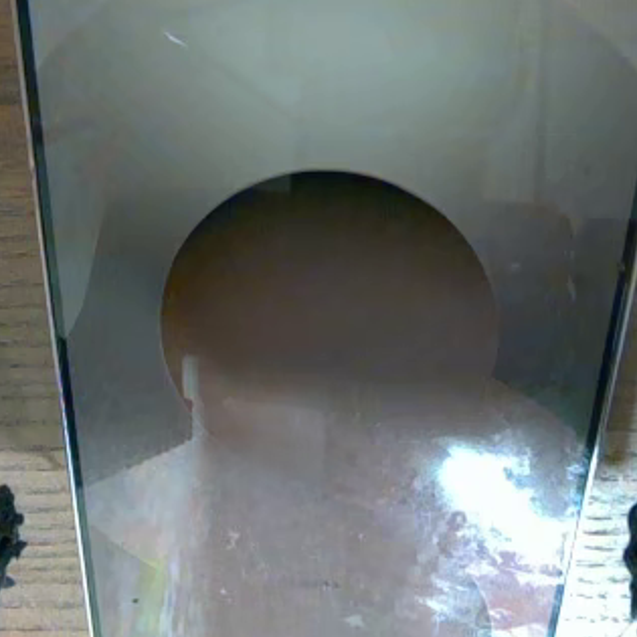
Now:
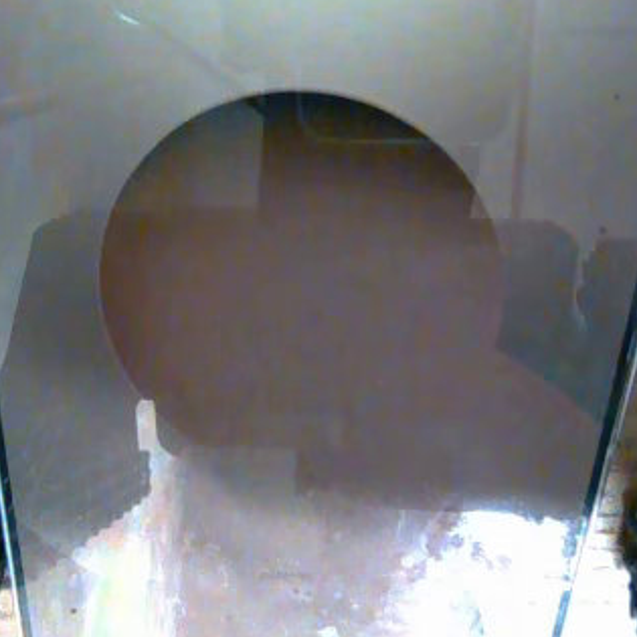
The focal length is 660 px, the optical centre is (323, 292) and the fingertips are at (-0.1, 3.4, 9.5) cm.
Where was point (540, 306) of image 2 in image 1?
[530, 342]
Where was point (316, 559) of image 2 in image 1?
[343, 555]
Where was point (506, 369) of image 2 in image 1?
[501, 393]
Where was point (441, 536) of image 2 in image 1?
[451, 536]
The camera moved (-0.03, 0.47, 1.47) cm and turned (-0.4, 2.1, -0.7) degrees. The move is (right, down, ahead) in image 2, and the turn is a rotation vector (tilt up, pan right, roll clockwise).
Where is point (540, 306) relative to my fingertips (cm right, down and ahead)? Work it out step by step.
Same point in image 1: (530, 342)
Lens distortion: small
With the camera's turn undone = (530, 342) rotated by (0.4, -2.1, 0.7) degrees = (503, 339)
Shift in x = 503 - 540 = -37 px
Pixels from centre = 503 - 323 = 180 px
Depth = (focal length * move right - pixels from centre * move ahead) / shift = (660 * (-0.03) - 180 * 1.47) / (-37) = (-19.8 - 264.6) / (-37) = -284.4 / (-37) = 7.7 cm
Right of the camera = (x - centre x) * depth / focal length = (540 - 323) * 7.7 / 660 = 2.5 cm
Down from the camera = (y - centre y) * depth / focal length = (306 - 292) * 7.7 / 660 = 0.2 cm
Offset = (right, down, depth) - fingertips = (2.5, 0.2, 7.7) - (-0.1, 3.4, 9.5) = (2.6, -3.2, -1.8) cm
Is that point where the fingertips would close? no
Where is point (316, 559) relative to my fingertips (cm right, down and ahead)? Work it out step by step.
Same point in image 1: (343, 555)
Lens distortion: small
With the camera's turn undone = (343, 555) rotated by (0.4, -2.1, 0.7) degrees = (316, 550)
Shift in y = 550 - 559 = -9 px, too small to triangulate
Estimated depth ~ 9.1 cm
Right of the camera = (x - centre x) * depth / focal length = (316 - 323) * 9.1 / 660 = -0.1 cm
Down from the camera = (y - centre y) * depth / focal length = (559 - 292) * 9.1 / 660 = 3.7 cm
Offset = (right, down, depth) - fingertips = (-0.1, 3.7, 9.1) - (-0.1, 3.4, 9.5) = (0.0, 0.3, -0.4) cm
Is that point where the fingertips would close? yes
